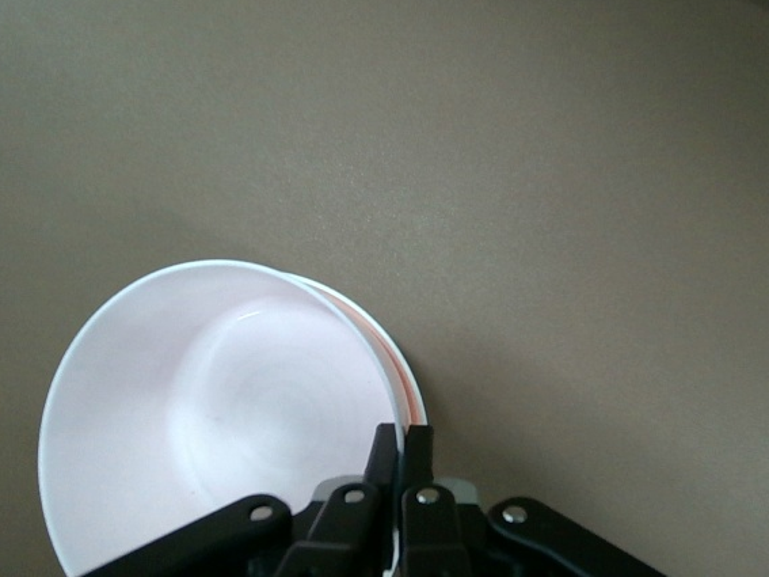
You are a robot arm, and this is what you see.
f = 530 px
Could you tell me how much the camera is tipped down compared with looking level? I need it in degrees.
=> 85
